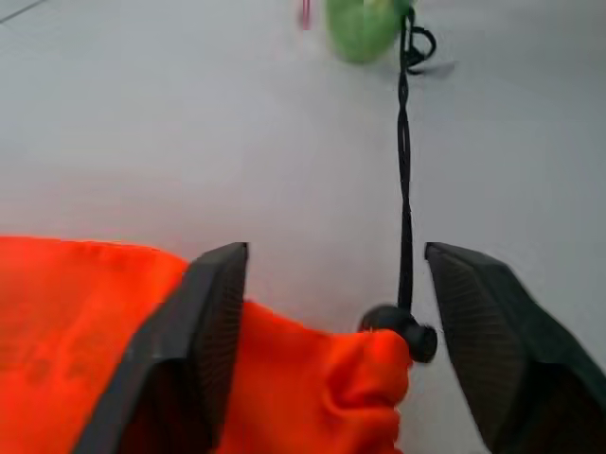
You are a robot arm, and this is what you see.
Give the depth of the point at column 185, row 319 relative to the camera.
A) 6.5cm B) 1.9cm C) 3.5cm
A) 6.5cm
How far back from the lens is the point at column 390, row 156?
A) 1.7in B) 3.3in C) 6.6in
C) 6.6in
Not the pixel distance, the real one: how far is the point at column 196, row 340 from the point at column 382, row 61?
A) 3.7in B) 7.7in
B) 7.7in
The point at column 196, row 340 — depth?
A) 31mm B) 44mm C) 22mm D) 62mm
D) 62mm
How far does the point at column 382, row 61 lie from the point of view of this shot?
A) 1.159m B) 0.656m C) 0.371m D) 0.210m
D) 0.210m
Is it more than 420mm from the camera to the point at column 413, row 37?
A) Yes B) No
B) No
